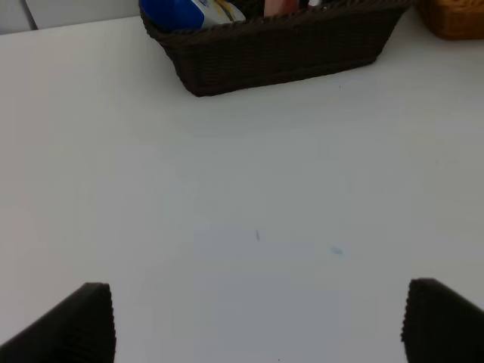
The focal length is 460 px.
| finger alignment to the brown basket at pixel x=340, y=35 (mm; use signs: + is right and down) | 101, -28 |
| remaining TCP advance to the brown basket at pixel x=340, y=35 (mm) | 417 |
